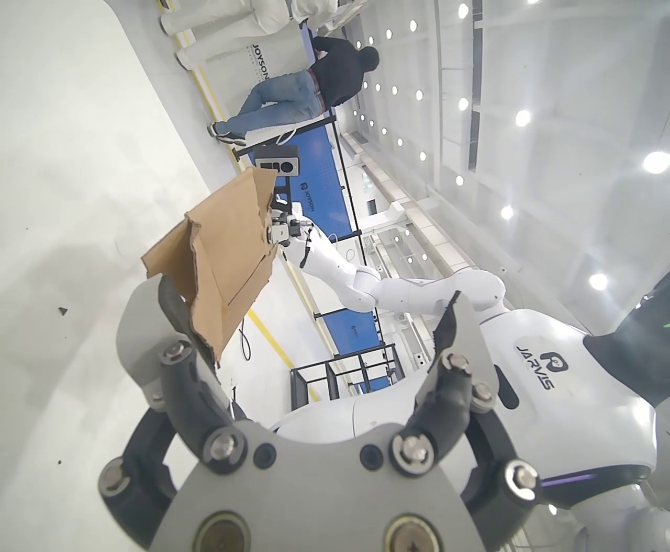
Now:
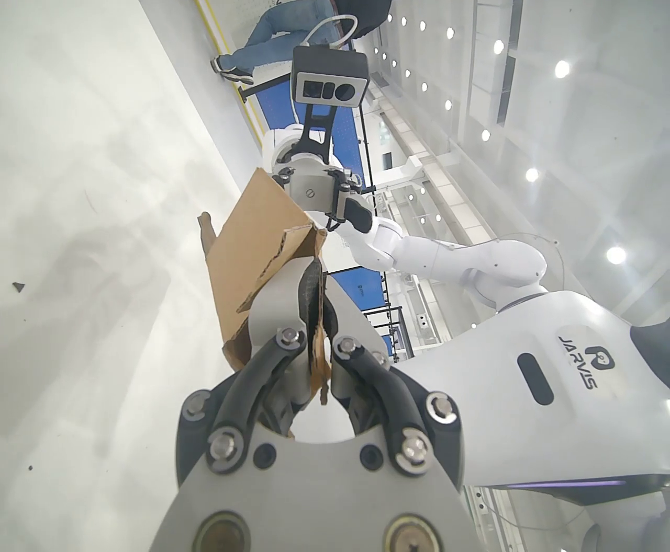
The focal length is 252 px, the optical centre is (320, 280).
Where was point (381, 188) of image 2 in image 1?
[368, 232]
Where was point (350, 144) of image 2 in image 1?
[335, 194]
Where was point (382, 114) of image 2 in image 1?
[364, 166]
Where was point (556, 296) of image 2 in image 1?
[516, 314]
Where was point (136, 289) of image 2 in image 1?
hidden
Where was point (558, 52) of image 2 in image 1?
[517, 104]
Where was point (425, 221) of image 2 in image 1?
[413, 260]
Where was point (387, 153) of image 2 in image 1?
[370, 200]
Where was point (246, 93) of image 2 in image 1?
[239, 153]
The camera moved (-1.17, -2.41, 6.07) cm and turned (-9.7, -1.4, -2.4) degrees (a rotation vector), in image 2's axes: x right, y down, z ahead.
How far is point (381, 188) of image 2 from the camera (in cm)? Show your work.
Match in image 1: (368, 232)
Lens distortion: small
Corrected for the turn = (368, 232) rotated by (9.7, 1.4, 2.4) degrees = (380, 188)
Parallax in x = 380 - 381 = -1 px, too small to triangulate
Depth ≈ 572.0 cm
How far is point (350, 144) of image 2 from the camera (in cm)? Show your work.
Match in image 1: (335, 194)
Lens distortion: small
Corrected for the turn = (335, 194) rotated by (9.7, 1.4, 2.4) degrees = (347, 144)
Parallax in x = 347 - 350 = -3 px, too small to triangulate
Depth ≈ 290.0 cm
